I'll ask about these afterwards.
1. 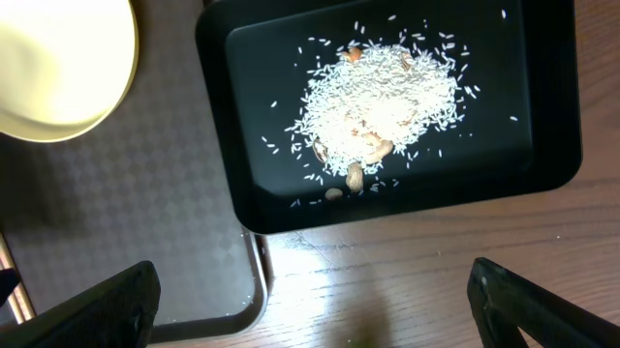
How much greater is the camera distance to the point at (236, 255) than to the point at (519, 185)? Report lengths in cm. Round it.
5
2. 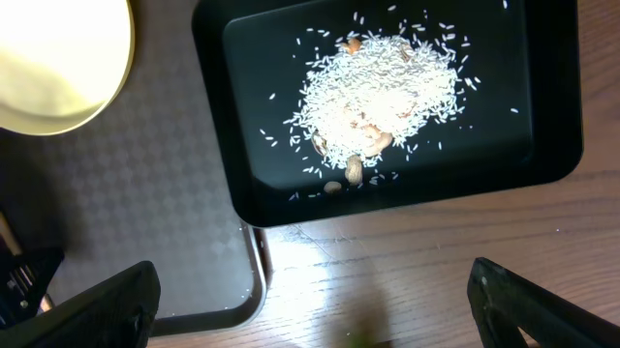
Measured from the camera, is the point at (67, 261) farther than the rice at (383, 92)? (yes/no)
Yes
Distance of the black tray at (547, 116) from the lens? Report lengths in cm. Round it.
25
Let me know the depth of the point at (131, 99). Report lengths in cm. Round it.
29
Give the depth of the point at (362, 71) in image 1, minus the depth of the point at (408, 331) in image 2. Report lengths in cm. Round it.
-4
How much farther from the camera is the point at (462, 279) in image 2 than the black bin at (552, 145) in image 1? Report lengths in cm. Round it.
4
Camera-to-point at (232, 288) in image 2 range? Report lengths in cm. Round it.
32
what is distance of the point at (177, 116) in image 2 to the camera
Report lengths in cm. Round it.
29
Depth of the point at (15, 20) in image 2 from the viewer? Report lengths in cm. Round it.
28
